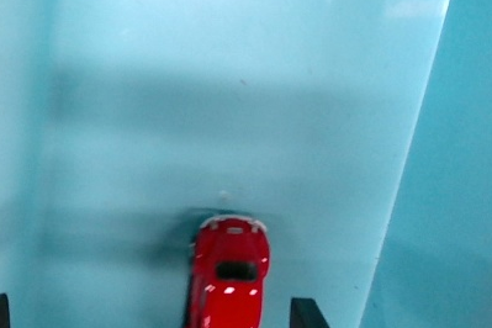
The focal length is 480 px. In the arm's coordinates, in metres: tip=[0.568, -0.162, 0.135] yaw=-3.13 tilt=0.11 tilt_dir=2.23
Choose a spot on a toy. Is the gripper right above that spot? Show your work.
Toy: at (227, 310)
Where the gripper would land: (151, 189)
Gap right in the image ≈ 0.038 m
Gap up in the image ≈ -0.052 m
Image right, in the arm's axes = (cos(yaw), sin(yaw)) = (cos(-3.13), sin(-3.13)) = (-1.000, -0.012)
Image up, in the arm's axes = (-sin(yaw), cos(yaw)) = (0.012, -1.000)
Move = gap right · image right + gap up · image up = 0.038 · (-1.000, -0.012) + (-0.052) · (0.012, -1.000) = (-0.039, 0.052) m
New position = tip + move = (0.568, -0.162) + (-0.039, 0.052) = (0.529, -0.110) m
Length of the move = √((-0.039)² + 0.052²) = 0.065 m
Lined up (within 0.02 m)? 0.065 ≥ 0.02, so no
